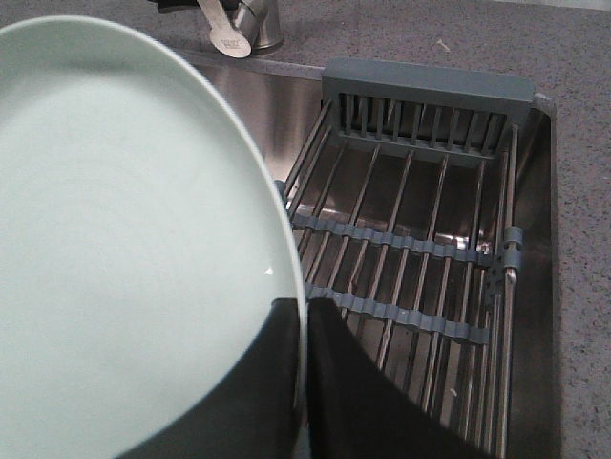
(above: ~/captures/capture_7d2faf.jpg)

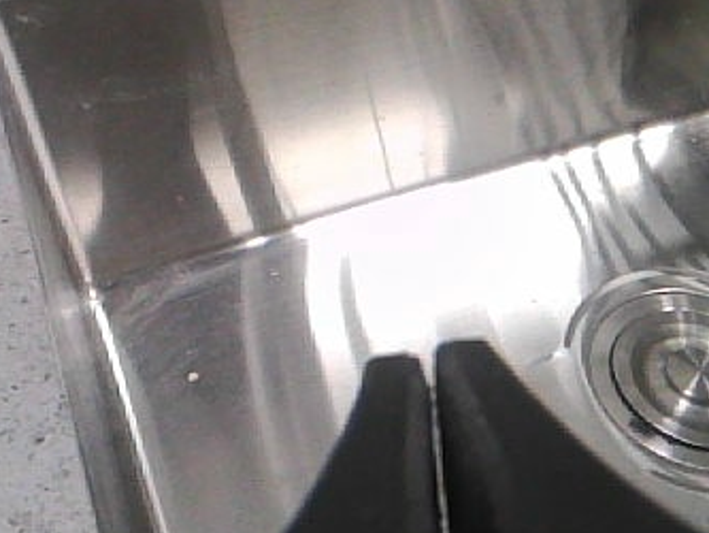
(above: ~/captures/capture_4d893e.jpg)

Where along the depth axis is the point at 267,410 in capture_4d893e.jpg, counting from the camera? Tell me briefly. I'd estimate 22.0 inches.
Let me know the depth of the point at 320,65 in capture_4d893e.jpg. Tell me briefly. 21.0 inches from the camera.
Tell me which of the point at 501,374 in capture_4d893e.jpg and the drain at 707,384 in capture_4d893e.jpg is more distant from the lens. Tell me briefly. The drain at 707,384 in capture_4d893e.jpg sits farther back.
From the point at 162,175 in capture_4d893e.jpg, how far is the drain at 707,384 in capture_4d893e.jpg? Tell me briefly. Roughly 12.4 inches in a straight line.
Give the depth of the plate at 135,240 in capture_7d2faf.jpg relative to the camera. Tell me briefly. It's roughly 6.2 inches from the lens.
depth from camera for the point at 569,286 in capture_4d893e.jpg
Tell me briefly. The point at 569,286 in capture_4d893e.jpg sits about 24.2 inches away.
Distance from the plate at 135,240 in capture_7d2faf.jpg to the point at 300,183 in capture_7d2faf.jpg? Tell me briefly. My estimate is 11.4 inches.
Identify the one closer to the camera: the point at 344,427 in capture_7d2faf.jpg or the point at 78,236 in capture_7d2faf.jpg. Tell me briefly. The point at 344,427 in capture_7d2faf.jpg is closest.
